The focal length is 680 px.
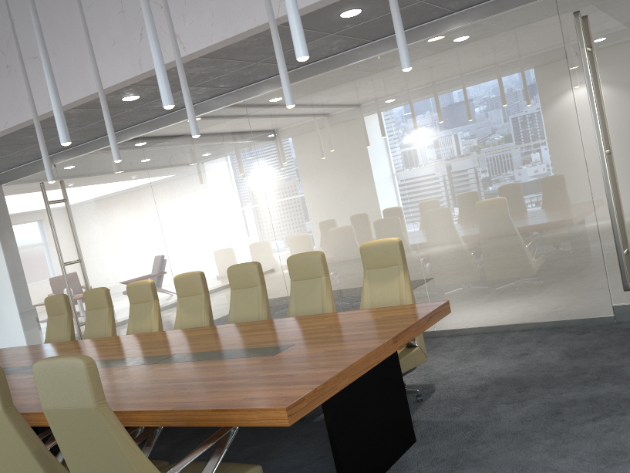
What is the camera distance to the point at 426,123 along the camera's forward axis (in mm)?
7698

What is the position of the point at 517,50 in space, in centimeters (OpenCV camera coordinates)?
(207, -191, 706)

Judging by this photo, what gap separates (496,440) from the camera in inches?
185

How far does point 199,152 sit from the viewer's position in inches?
375

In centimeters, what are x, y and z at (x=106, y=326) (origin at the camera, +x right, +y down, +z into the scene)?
(-255, 109, 834)

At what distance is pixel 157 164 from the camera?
996cm

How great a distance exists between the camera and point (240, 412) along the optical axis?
363 cm

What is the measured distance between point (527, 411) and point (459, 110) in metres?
3.59

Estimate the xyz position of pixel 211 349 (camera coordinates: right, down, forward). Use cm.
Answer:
(-83, 91, 549)

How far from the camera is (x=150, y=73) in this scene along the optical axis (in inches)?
275

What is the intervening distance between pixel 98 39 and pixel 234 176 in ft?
8.84

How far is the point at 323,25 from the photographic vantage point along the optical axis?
6639mm

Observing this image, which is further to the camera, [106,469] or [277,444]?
[277,444]

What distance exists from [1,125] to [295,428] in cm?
523

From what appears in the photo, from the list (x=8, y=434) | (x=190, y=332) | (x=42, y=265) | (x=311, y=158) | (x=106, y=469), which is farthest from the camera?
(x=42, y=265)

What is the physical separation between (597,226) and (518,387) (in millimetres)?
2179

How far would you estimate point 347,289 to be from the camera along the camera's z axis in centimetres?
861

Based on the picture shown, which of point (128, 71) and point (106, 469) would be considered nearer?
point (106, 469)

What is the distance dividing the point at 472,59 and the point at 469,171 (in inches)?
46.6

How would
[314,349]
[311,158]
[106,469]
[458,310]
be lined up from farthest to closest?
[311,158] → [458,310] → [314,349] → [106,469]

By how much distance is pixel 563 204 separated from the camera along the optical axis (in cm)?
705

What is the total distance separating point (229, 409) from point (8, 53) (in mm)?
6062

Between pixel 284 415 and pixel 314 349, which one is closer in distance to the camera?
pixel 284 415
